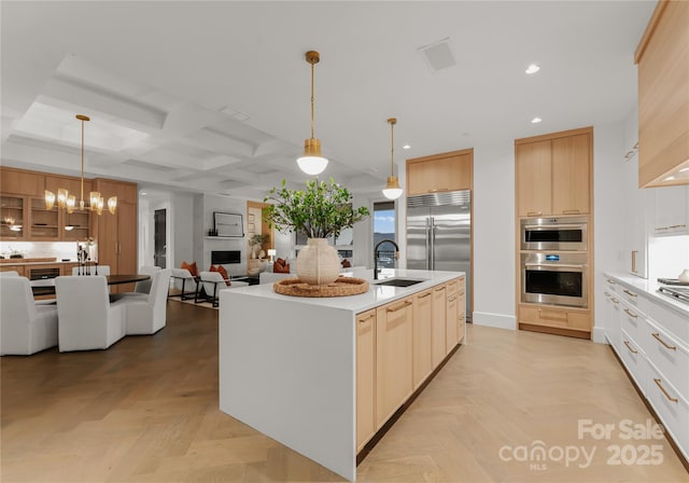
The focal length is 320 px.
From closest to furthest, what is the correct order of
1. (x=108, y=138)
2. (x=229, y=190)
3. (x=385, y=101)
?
1. (x=385, y=101)
2. (x=108, y=138)
3. (x=229, y=190)

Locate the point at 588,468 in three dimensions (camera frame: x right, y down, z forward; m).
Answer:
(1.35, 1.26, 1.78)

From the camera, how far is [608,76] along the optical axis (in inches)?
110

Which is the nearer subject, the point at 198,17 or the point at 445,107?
the point at 198,17

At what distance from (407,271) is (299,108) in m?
2.17

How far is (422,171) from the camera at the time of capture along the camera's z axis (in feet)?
17.4

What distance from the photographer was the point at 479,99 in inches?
127

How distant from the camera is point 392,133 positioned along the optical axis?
416cm

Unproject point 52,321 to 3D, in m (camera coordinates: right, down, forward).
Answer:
(-3.43, 0.94, 3.77)

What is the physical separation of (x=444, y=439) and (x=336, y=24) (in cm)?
277

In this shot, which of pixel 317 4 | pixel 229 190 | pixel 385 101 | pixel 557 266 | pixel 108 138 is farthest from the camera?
pixel 229 190

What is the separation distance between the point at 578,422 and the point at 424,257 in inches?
124

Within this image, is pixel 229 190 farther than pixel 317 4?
Yes

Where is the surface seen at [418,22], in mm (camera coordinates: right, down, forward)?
(483, -1436, 2105)

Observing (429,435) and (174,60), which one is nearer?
(429,435)

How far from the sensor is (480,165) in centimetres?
476

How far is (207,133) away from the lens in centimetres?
479

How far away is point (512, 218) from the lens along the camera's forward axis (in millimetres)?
4508

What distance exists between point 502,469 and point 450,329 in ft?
4.99

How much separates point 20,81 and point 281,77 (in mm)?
2262

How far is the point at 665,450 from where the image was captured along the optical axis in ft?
6.31

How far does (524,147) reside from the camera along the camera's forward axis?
174 inches

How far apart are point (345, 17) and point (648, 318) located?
2992mm
